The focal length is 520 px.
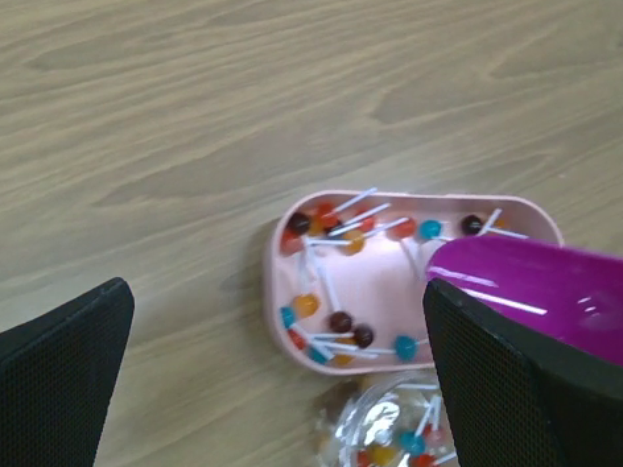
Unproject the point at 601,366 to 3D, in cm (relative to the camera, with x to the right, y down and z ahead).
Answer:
(4.8, 2.2, 8.7)

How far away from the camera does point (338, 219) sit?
32.0cm

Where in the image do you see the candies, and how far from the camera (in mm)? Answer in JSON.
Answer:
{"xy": [353, 329], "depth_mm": 320}

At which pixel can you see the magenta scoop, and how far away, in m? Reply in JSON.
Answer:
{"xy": [570, 297], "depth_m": 0.259}

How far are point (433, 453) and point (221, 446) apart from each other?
132mm

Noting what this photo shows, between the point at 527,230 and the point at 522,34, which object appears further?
the point at 522,34

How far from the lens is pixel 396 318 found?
336 millimetres

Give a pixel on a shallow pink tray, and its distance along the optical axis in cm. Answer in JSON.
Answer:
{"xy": [277, 284], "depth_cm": 30.3}

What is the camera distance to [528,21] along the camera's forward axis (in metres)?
0.415

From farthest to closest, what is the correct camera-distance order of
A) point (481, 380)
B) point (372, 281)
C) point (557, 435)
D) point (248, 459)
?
point (372, 281), point (248, 459), point (481, 380), point (557, 435)

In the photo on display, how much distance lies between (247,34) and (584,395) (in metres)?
0.326

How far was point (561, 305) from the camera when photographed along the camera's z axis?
260mm

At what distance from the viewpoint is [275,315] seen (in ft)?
0.940

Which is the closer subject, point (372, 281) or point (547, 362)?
point (547, 362)

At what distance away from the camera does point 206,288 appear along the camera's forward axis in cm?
30.8

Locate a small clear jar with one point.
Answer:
(399, 462)

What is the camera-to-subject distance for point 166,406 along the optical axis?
290 millimetres

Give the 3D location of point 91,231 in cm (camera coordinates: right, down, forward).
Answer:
(-12.8, -0.1, 29.5)

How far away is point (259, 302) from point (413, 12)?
245mm

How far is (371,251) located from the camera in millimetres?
334

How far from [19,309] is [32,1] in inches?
7.40

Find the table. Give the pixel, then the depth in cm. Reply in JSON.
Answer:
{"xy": [267, 33], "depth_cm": 34.9}
